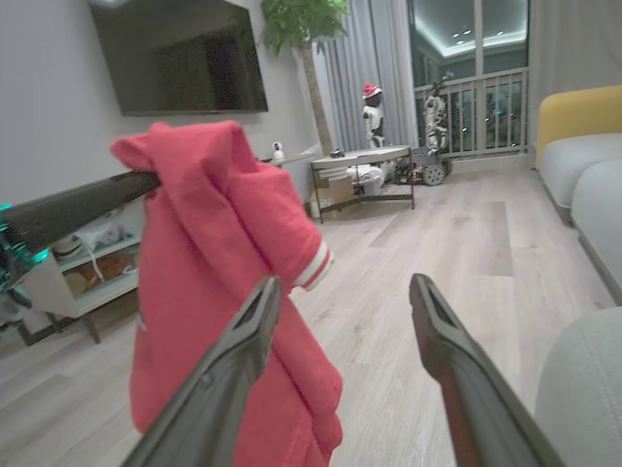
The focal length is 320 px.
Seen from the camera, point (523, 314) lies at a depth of 3.2 feet.
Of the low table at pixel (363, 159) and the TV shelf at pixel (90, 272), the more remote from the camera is the low table.
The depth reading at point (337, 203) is 8.4 feet.
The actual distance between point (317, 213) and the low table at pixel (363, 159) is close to 1.9 feet.
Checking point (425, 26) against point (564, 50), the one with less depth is point (564, 50).
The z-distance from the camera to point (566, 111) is 7.2 feet.
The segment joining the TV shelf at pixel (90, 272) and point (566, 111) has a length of 10.3 feet.
